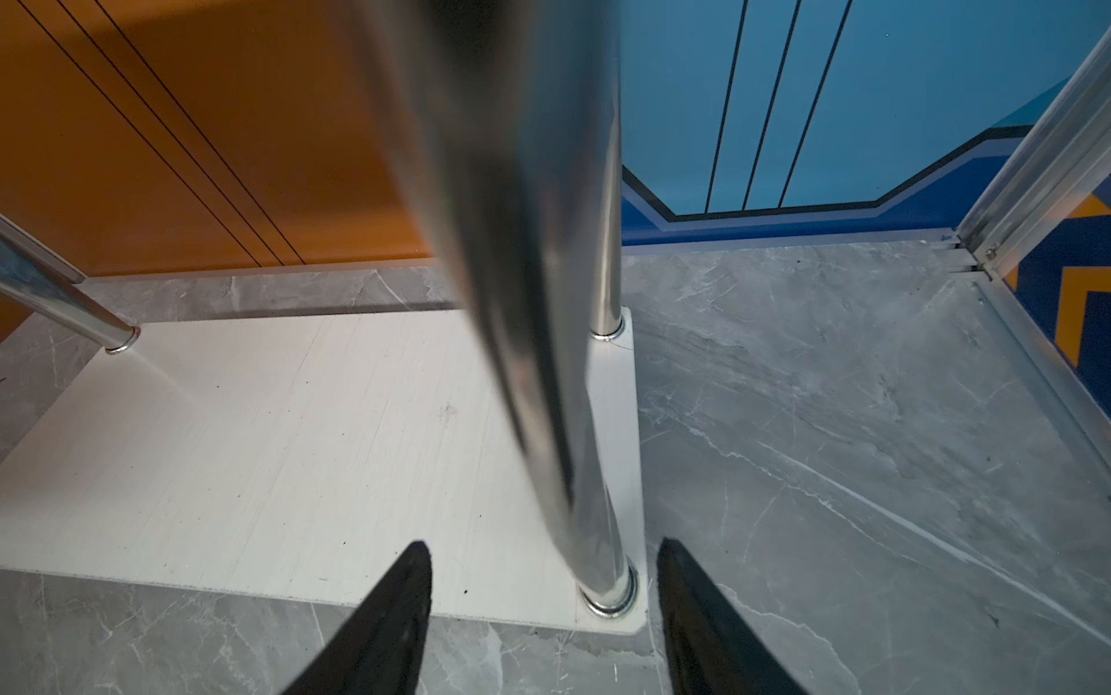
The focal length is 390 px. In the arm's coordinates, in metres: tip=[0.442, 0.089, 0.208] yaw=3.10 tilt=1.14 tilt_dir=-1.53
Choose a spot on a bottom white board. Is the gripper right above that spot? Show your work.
Bottom white board: at (245, 457)
Spot straight below the gripper: (581, 613)
Error right in the image ≈ -0.236 m
Error up in the image ≈ 0.091 m
Image right, in the arm's axes = (cos(yaw), sin(yaw)) = (cos(3.10), sin(3.10)) = (-0.999, 0.042)
Image up, in the arm's axes = (-sin(yaw), cos(yaw)) = (-0.042, -0.999)
Move = error right * image right + error up * image up = -0.236 * (-0.999, 0.042) + 0.091 * (-0.042, -0.999) = (0.232, -0.101) m
Target = tip + move = (0.442, 0.089) + (0.232, -0.101) = (0.674, -0.012) m
Length of the move = sqrt(0.232^2 + (-0.101)^2) = 0.253 m
Lined up (within 0.02 m)? 0.253 >= 0.02, so no
